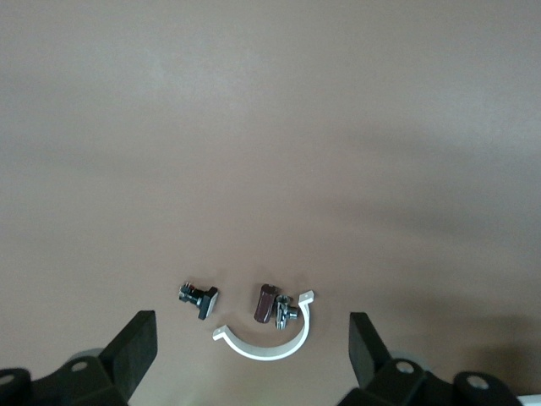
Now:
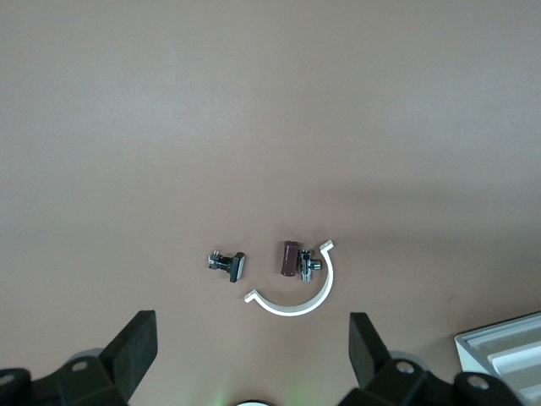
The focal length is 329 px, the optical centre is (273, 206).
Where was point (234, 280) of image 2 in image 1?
[203, 317]
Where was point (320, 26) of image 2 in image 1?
[334, 51]
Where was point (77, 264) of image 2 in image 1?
[45, 272]
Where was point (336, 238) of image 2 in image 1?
[318, 288]
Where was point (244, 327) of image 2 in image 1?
[211, 359]
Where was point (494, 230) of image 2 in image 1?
[498, 308]
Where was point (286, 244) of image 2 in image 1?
[263, 289]
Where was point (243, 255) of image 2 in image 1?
[216, 290]
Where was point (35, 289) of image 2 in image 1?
[3, 290]
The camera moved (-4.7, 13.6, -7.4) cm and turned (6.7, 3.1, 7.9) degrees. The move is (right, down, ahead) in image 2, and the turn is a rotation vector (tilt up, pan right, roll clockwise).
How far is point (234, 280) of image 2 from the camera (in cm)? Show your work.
In image 1: (203, 317)
Lens distortion: small
Without the rotation = (203, 317) rotated by (-6.7, -3.1, -7.9) degrees = (200, 374)
Shift in y = 374 − 280 = 94 px
Pixels from centre = 374 − 206 = 168 px
Depth = (focal length × move down − pixels from centre × move ahead) / shift = (329 × 13.6 − 168 × (-7.4)) / 94 = (4474.4 − (-1243.2)) / 94 = 5717.6 / 94 = 60.8 cm
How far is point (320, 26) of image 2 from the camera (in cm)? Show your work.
In image 1: (334, 51)
Lens distortion: small
Without the rotation = (334, 51) rotated by (-6.7, -3.1, -7.9) degrees = (295, 91)
Shift in y = 91 − 26 = 65 px
Pixels from centre = 91 − 206 = -115 px
Depth = (focal length × move down − pixels from centre × move ahead) / shift = (329 × 13.6 − (-115) × (-7.4)) / 65 = (4474.4 − 851) / 65 = 3623.4 / 65 = 55.7 cm
